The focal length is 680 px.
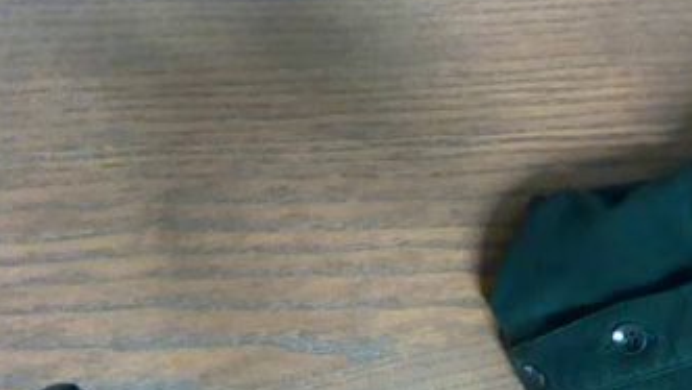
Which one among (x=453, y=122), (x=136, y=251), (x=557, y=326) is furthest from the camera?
(x=453, y=122)

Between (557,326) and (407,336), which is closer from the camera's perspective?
(557,326)

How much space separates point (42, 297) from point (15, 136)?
7.0 cm

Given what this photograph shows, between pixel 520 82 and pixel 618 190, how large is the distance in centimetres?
7.4

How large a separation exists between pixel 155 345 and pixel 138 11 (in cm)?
15.1

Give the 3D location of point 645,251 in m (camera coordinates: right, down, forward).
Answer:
(0.124, 0.023, 0.269)

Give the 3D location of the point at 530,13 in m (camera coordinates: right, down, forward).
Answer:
(0.098, -0.096, 0.348)

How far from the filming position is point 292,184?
0.31m

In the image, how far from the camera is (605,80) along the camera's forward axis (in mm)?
345

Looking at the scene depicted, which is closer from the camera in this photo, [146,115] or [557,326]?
[557,326]

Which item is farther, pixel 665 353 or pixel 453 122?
pixel 453 122

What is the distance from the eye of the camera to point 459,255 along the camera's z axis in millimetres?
311

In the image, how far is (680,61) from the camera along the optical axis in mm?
354

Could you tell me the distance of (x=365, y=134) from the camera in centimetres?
32.0

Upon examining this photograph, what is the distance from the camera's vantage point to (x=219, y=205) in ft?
1.00

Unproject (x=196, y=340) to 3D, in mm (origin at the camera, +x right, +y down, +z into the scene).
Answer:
(-60, 60, 289)

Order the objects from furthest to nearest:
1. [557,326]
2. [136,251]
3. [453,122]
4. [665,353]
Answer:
[453,122] > [136,251] > [557,326] > [665,353]

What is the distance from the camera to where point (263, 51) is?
1.063ft

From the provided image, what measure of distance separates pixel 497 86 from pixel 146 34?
16.9 centimetres

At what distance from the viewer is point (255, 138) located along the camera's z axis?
31.3 cm

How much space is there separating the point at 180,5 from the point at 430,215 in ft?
0.50

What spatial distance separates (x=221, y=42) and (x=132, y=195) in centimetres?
8.1

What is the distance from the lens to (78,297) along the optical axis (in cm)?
28.8
